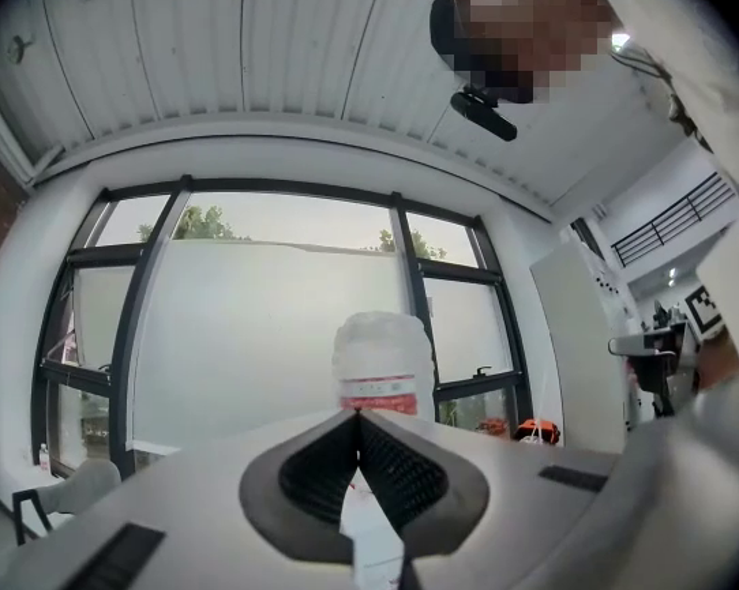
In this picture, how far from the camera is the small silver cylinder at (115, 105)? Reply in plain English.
I'd need a view that shows the small silver cylinder, and this one doesn't.
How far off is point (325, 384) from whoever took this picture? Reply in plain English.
Along the camera's viewing axis, point (325, 384) is 0.98 metres out.
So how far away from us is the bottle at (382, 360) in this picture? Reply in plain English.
The bottle at (382, 360) sits 0.46 metres from the camera.
